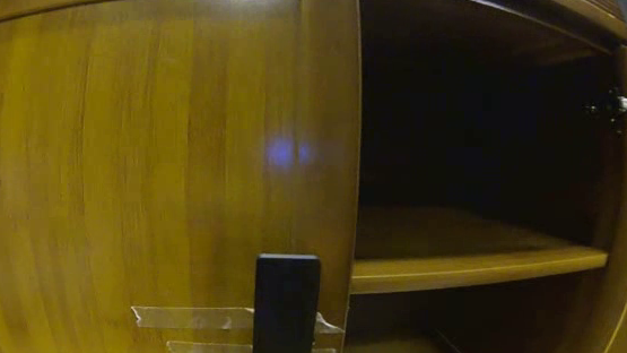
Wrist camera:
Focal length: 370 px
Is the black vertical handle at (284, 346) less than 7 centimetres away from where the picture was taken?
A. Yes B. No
B.
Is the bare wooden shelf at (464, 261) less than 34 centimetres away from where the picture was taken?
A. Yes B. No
A.
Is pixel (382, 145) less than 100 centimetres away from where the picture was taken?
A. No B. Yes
B.
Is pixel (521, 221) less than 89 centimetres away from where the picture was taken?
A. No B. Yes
B.
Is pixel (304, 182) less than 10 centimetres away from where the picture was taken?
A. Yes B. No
B.
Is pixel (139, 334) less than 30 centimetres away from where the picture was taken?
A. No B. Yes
B.
